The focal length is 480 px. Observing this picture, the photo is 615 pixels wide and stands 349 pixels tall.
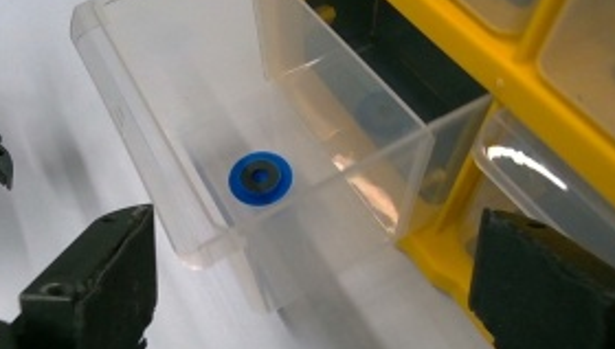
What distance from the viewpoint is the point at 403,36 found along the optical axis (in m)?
0.266

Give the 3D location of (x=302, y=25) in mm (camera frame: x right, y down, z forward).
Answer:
(-3, -58, 189)

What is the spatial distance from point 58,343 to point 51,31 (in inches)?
12.82

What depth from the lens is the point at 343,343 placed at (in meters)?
0.207

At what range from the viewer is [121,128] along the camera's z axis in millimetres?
147

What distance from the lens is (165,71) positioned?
0.224m

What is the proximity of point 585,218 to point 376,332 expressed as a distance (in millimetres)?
109

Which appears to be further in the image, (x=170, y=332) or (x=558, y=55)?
(x=170, y=332)

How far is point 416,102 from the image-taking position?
26.7 cm

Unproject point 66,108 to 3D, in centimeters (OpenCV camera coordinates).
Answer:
(-14.9, -4.1, 28.6)

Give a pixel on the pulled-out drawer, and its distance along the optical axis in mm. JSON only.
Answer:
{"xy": [264, 134], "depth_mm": 272}

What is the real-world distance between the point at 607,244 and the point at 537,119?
36 millimetres

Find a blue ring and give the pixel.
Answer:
(262, 176)

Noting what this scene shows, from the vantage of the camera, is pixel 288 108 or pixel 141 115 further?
pixel 288 108

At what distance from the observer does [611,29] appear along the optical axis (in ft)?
0.359

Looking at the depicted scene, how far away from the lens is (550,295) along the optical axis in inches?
3.07

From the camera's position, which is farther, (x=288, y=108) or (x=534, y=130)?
(x=288, y=108)

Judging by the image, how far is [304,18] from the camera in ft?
0.602

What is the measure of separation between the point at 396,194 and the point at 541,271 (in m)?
0.084
